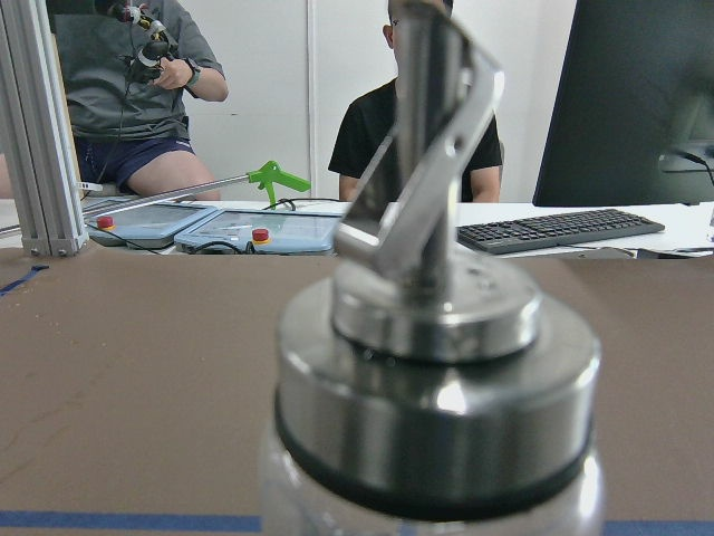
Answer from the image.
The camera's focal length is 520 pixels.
<question>If I'm looking through this camera, how far away is the spot at [469, 295]? Report lengths in inches. Just the number.</question>
<answer>7.4</answer>
<question>Can you see whether the spot at [121, 144] or the spot at [316, 328] is farther from the camera?</question>
<answer>spot at [121, 144]</answer>
<question>Looking at this photo, what's the depth of the spot at [339, 82]? Report lengths in inches. Just the number.</question>
<answer>94.1</answer>
<question>Which has more distance from the camera: the spot at [475, 280] or the spot at [316, 261]?</question>
<answer>spot at [316, 261]</answer>
<question>How far do you reckon the spot at [319, 238] is from the spot at [316, 261]? Report lengths in inches. Just the number.</question>
<answer>12.6</answer>
<question>how far away is the spot at [319, 238] from the camera in this shot
Report lengths in inches. Just the number.</question>
<answer>36.8</answer>
